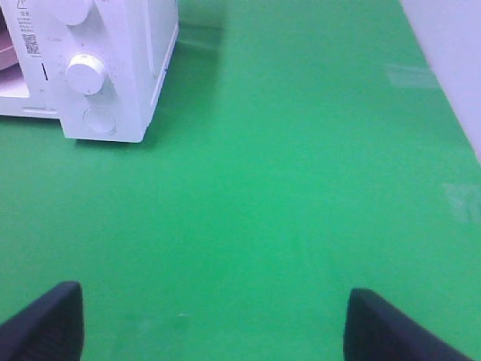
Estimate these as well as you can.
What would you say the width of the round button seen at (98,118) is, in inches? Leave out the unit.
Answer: 1.3
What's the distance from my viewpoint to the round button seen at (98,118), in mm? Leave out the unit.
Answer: 491
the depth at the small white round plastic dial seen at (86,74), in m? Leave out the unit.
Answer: 0.438
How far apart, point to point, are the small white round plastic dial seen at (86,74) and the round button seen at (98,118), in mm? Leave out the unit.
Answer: 63
